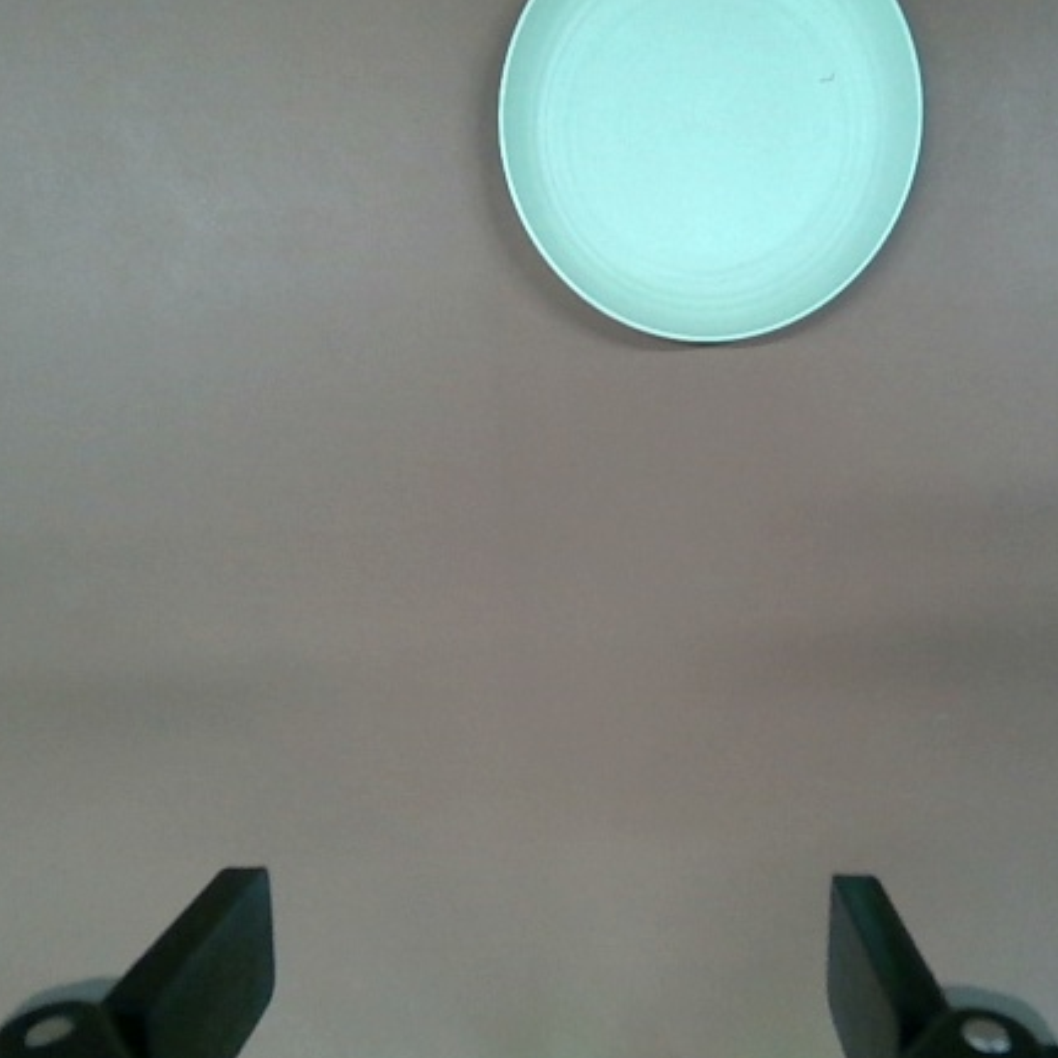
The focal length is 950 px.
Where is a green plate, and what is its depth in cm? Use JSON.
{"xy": [710, 143], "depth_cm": 52.6}
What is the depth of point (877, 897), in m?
0.137
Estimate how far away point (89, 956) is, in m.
0.658
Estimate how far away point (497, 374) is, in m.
0.561
